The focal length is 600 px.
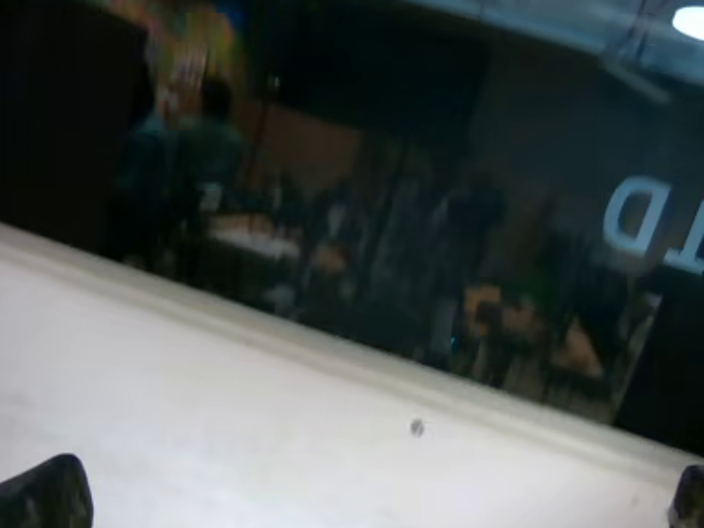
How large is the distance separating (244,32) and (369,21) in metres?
0.167

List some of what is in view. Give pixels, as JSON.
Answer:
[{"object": "dark glass pane", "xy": [354, 156]}]

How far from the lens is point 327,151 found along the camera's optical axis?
0.793 meters

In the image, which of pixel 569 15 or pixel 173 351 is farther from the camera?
pixel 173 351

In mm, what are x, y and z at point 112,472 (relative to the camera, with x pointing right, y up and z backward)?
(-330, -289, -833)

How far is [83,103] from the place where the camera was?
2.824ft

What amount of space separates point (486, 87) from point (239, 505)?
635 mm

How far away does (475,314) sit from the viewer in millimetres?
767

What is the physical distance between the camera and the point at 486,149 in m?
0.747

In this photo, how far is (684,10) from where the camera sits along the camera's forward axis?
0.666 meters

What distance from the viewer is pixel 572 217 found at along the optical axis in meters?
0.730

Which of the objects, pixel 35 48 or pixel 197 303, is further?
pixel 35 48

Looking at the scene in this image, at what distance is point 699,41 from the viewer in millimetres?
669

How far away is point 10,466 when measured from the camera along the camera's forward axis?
0.865m

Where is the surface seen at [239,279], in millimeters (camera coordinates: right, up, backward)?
(-154, -22, -834)

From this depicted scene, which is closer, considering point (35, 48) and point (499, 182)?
point (499, 182)

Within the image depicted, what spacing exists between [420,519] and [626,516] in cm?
25.3

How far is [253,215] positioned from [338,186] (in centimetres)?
12.4
